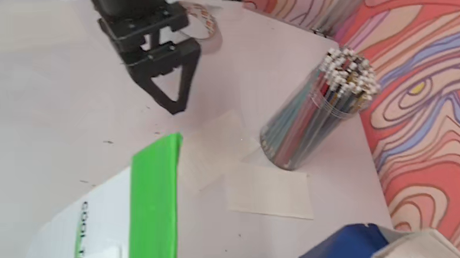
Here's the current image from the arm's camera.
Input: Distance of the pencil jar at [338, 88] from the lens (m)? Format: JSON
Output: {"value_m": 0.497}
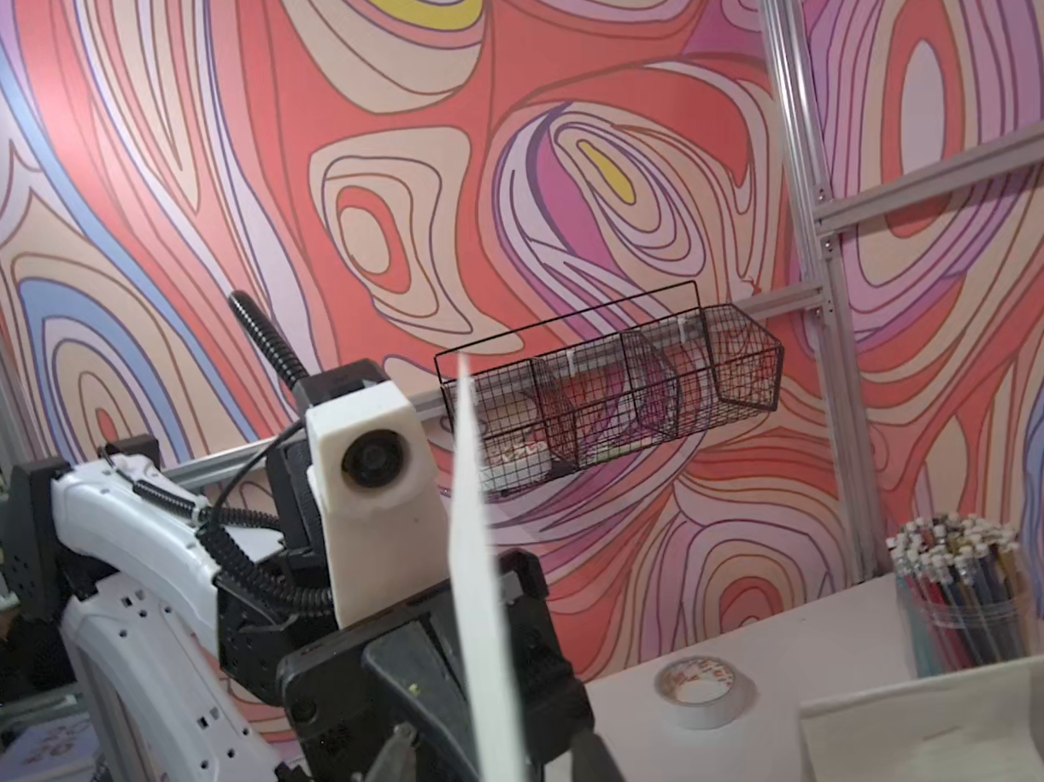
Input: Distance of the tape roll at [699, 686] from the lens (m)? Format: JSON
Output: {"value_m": 0.633}
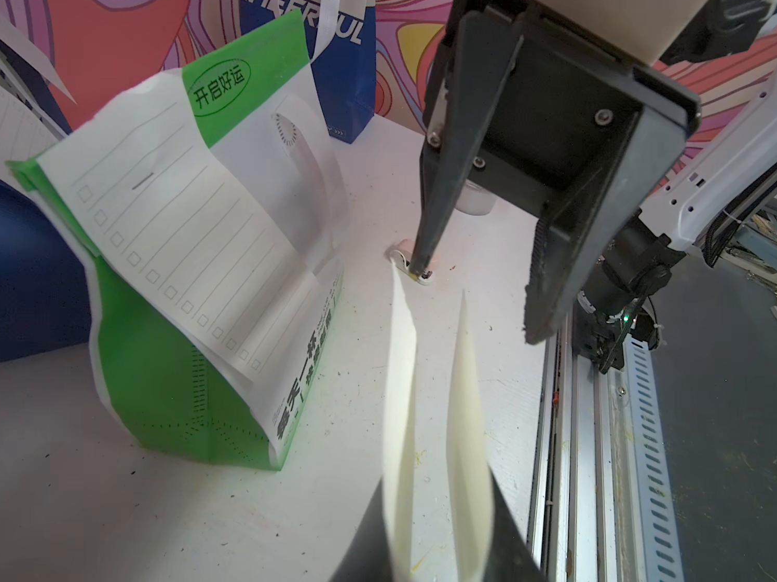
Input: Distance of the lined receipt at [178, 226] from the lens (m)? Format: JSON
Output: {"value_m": 0.154}
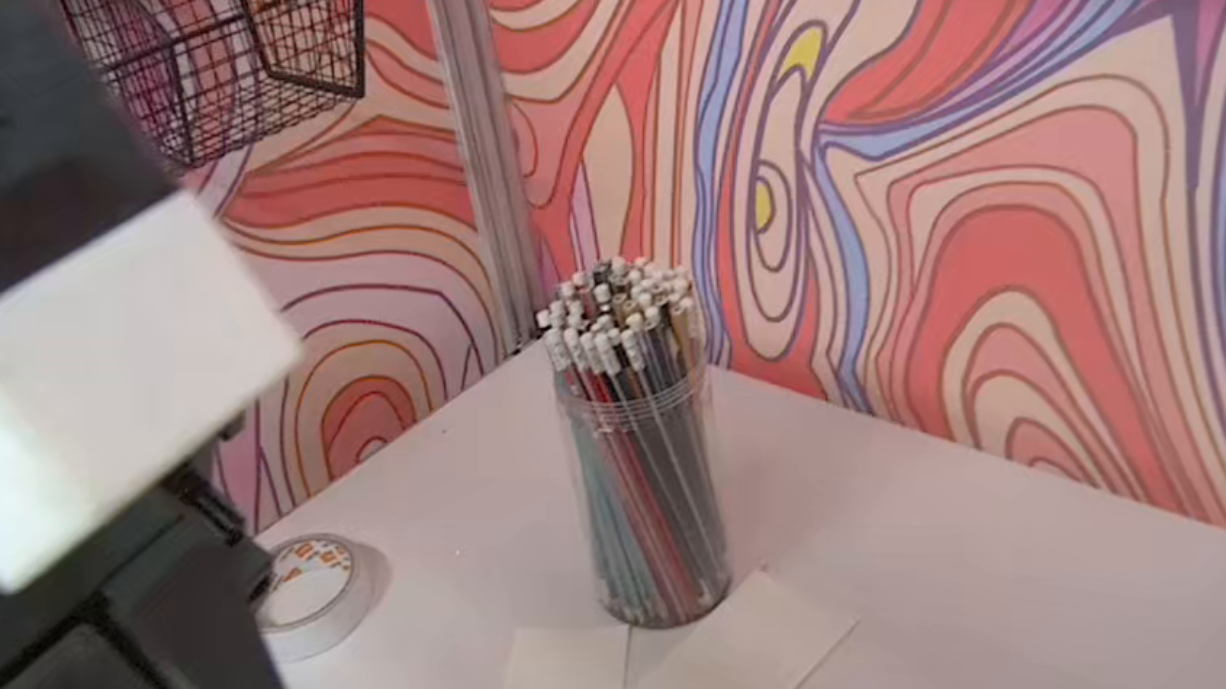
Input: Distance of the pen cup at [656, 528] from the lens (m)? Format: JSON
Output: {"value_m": 0.539}
